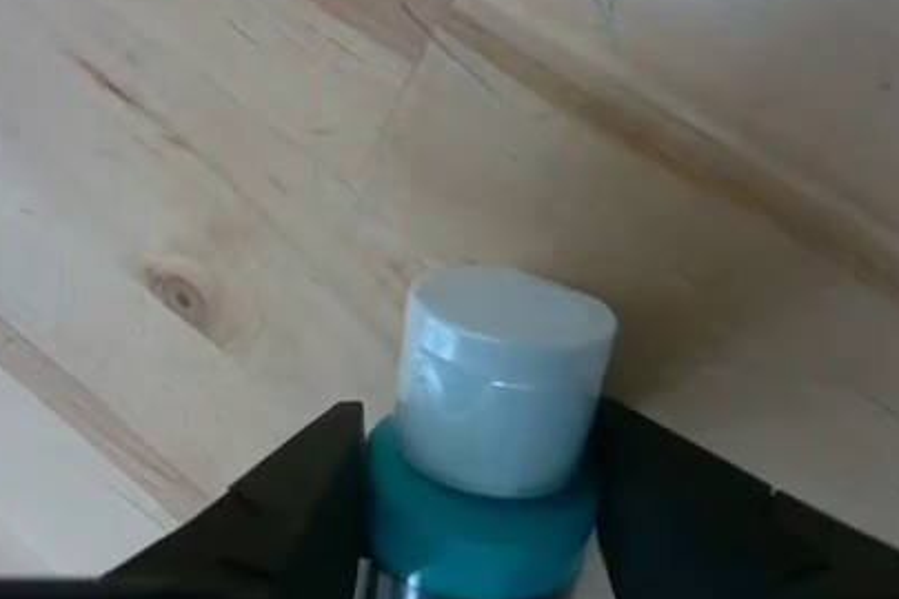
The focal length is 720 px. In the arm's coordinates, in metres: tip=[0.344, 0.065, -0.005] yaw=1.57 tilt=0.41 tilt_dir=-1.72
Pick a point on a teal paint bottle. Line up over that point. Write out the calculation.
Teal paint bottle: pixel (482, 495)
Where the gripper would land: (483, 427)
Gap right in the image ≈ 0.006 m
Gap up in the image ≈ 0.001 m
Image right, in the arm's axes = (cos(yaw), sin(yaw)) = (cos(1.57), sin(1.57)) = (0.001, 1.000)
Image up, in the arm's axes = (-sin(yaw), cos(yaw)) = (-1.000, 0.001)
Move = gap right × image right + gap up × image up = 0.006 × (0.001, 1.000) + 0.001 × (-1.000, 0.001) = (-0.001, 0.006) m
New position = tip + move = (0.344, 0.065) + (-0.001, 0.006) = (0.343, 0.071) m
Length of the move = √((-0.001)² + 0.006²) = 0.006 m
Lined up already (within 0.02 m)? 0.006 < 0.02, so yes
